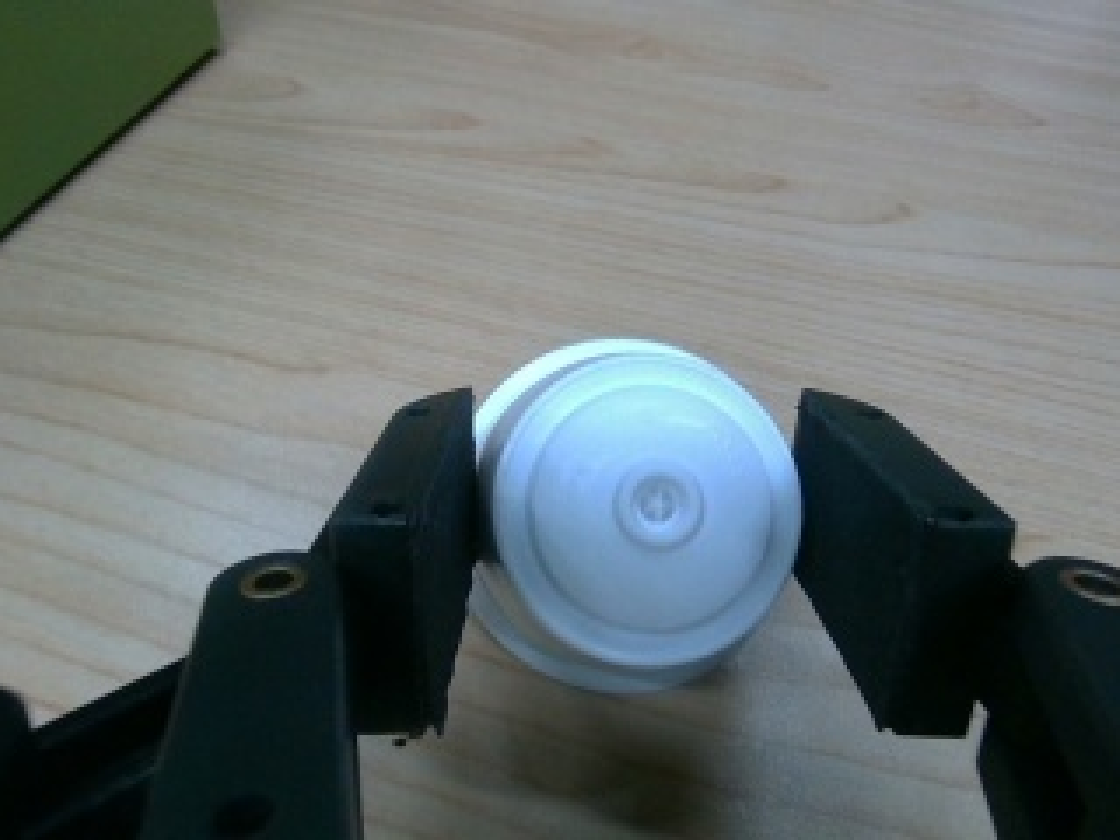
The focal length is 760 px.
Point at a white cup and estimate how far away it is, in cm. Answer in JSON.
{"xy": [638, 491], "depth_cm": 8.5}
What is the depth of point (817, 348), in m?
0.16
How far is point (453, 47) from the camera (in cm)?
23.1
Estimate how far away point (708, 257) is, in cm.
17.8
